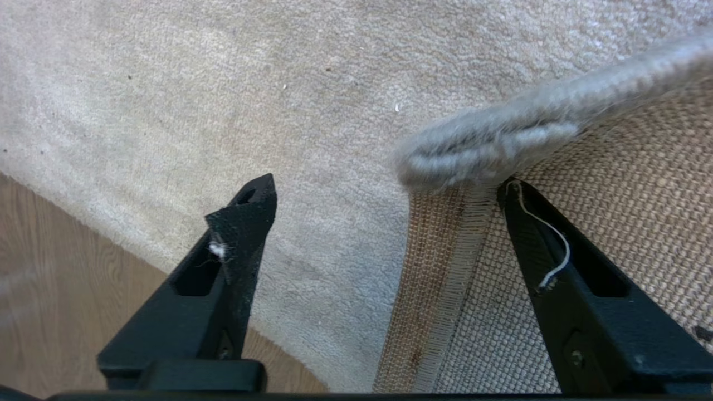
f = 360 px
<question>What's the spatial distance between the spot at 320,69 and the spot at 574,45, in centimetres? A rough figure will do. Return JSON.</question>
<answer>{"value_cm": 17}</answer>
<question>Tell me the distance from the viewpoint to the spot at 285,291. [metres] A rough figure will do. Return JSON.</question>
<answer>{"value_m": 0.37}</answer>
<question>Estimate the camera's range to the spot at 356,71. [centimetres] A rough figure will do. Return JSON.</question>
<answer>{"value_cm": 27}</answer>
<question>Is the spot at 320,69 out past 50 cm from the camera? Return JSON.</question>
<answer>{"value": false}</answer>
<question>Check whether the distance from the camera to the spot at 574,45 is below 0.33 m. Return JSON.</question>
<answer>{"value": true}</answer>
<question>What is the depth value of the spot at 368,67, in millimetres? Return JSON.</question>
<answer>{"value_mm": 265}</answer>
